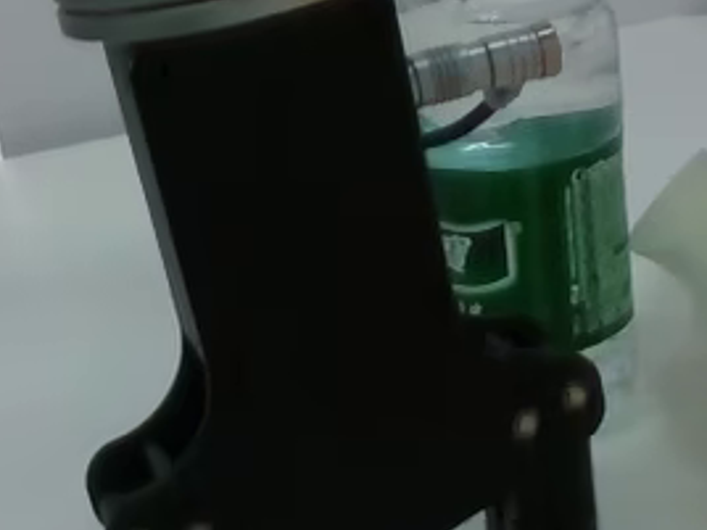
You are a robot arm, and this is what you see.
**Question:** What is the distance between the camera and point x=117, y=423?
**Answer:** 480 millimetres

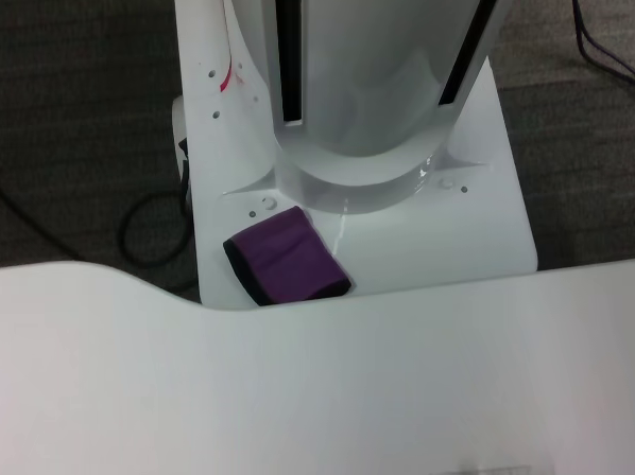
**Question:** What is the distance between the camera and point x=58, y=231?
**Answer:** 1031 millimetres

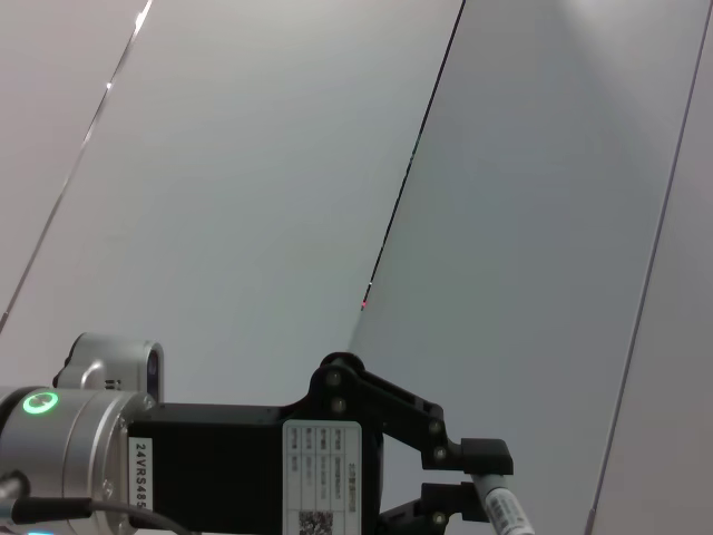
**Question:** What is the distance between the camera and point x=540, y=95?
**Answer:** 817 millimetres

